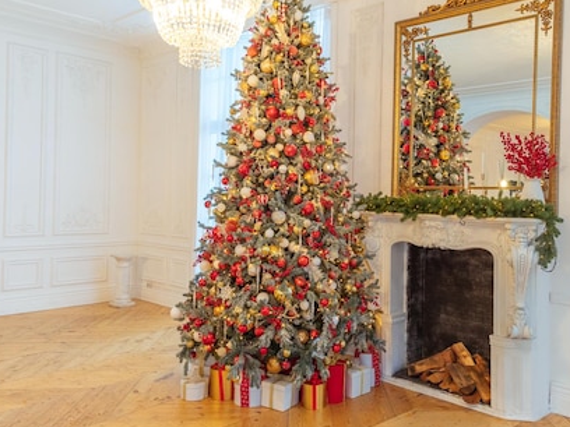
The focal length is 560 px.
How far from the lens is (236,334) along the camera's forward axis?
3623 mm

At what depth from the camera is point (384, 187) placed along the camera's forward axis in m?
4.39

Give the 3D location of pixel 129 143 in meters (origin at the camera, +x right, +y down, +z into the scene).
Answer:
(-1.97, -0.90, 7.23)

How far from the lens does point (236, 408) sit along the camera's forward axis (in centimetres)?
358

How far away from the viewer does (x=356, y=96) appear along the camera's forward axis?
15.1 feet

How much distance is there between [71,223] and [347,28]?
4080mm

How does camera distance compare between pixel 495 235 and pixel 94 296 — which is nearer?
pixel 495 235

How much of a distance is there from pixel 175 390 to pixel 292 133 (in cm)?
193

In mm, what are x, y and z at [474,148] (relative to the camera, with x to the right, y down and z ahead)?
(1308, -448, 3731)

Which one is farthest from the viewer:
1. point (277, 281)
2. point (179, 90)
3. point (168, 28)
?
point (179, 90)

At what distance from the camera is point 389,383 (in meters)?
4.07

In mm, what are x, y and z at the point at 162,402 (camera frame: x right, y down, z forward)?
(-778, 1213, 3699)

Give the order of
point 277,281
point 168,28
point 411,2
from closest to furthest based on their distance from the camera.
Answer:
point 168,28 < point 277,281 < point 411,2

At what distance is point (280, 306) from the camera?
354 centimetres

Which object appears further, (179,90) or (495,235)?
(179,90)

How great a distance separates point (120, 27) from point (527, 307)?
5.37 m

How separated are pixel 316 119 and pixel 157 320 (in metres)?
3.32

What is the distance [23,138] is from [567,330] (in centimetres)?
578

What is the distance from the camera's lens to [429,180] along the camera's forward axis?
4.04 m

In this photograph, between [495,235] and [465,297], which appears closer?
[495,235]

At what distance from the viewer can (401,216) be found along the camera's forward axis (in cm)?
387

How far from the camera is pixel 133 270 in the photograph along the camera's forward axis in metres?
7.23

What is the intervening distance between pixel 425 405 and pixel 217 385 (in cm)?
137
